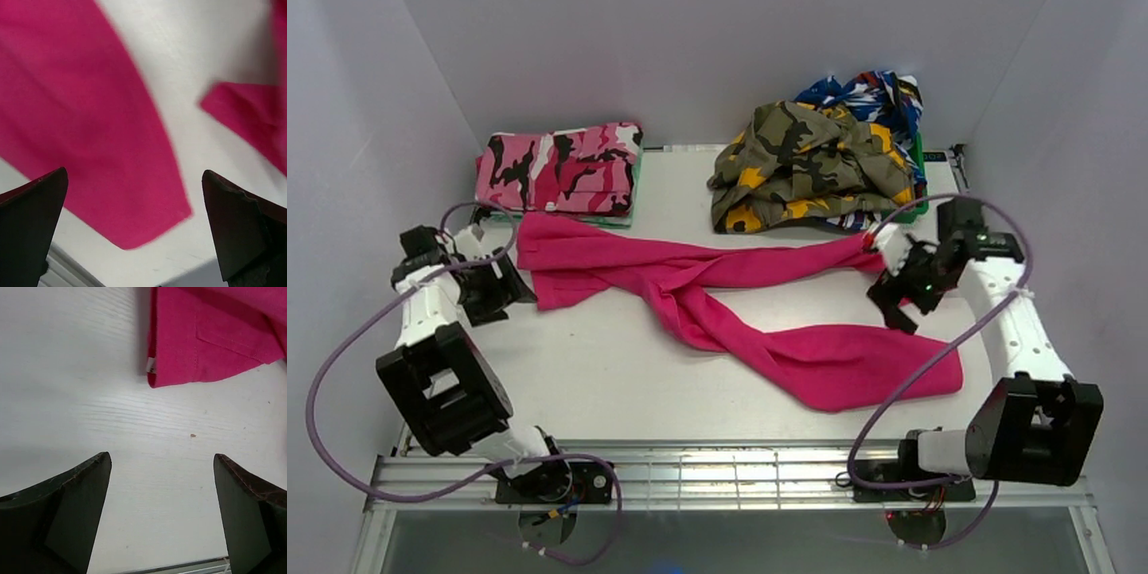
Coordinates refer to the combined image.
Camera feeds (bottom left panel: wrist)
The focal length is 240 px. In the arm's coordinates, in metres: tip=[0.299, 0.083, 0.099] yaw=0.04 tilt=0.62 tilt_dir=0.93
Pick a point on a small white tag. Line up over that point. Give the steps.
Small white tag: pixel (151, 365)
Spot straight below the gripper: (128, 418)
Offset right in the image ≈ 0.018 m
Offset up in the image ≈ 0.048 m
Image right, in the arm's axes = (cos(yaw), sin(yaw)) = (cos(0.04), sin(0.04)) = (0.999, 0.040)
Image up, in the arm's axes = (-sin(yaw), cos(yaw)) = (-0.040, 0.999)
Move = offset right × image right + offset up × image up = 0.018 × (0.999, 0.040) + 0.048 × (-0.040, 0.999) = (0.016, 0.049) m
New position = tip + move = (0.299, 0.083) + (0.016, 0.049) = (0.315, 0.132) m
Distance to move = √(0.016² + 0.049²) = 0.052 m
Lined up already (within 0.02 m)? 0.052 ≥ 0.02, so no
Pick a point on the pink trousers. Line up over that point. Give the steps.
Pink trousers: pixel (222, 334)
Spot straight below the gripper: (128, 418)
Offset right in the image ≈ 0.083 m
Offset up in the image ≈ 0.072 m
Image right, in the arm's axes = (cos(yaw), sin(yaw)) = (cos(0.04), sin(0.04)) = (0.999, 0.040)
Image up, in the arm's axes = (-sin(yaw), cos(yaw)) = (-0.040, 0.999)
Move = offset right × image right + offset up × image up = 0.083 × (0.999, 0.040) + 0.072 × (-0.040, 0.999) = (0.080, 0.075) m
New position = tip + move = (0.299, 0.083) + (0.080, 0.075) = (0.379, 0.158) m
Distance to move = √(0.080² + 0.075²) = 0.110 m
Lined up already (within 0.02 m)? 0.110 ≥ 0.02, so no
